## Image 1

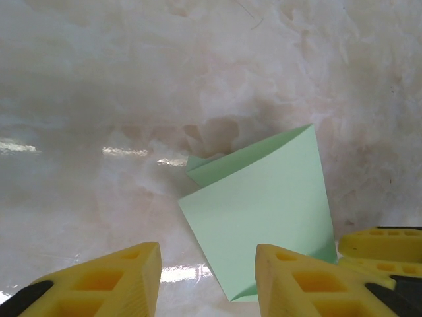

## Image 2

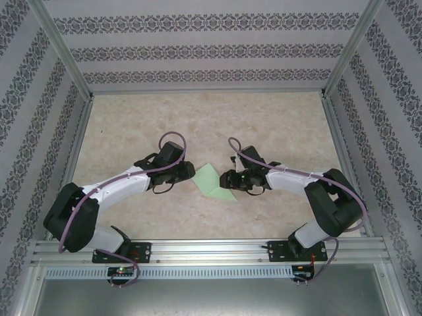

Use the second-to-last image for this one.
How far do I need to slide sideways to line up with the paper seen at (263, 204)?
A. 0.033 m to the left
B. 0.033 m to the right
B.

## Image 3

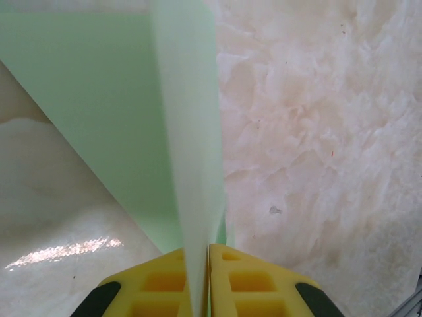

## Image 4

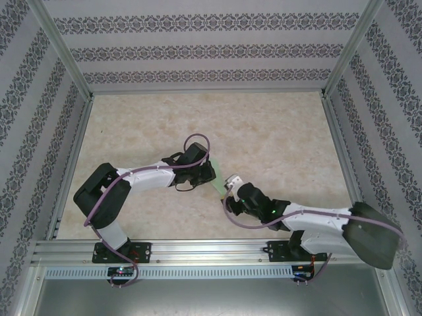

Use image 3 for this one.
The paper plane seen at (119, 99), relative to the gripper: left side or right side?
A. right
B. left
B.

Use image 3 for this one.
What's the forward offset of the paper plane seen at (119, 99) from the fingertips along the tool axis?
0.031 m

